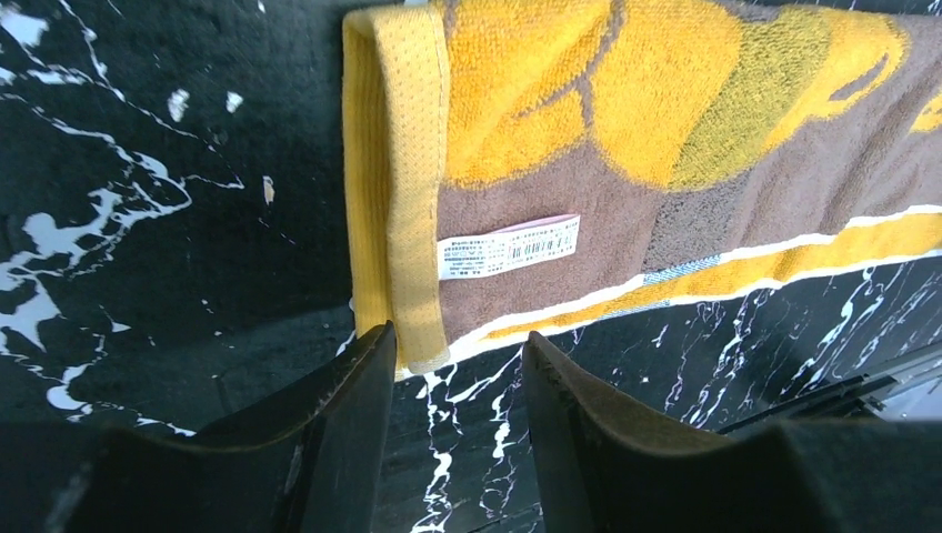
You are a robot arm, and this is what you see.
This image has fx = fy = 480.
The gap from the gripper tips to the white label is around 0.03 meters.
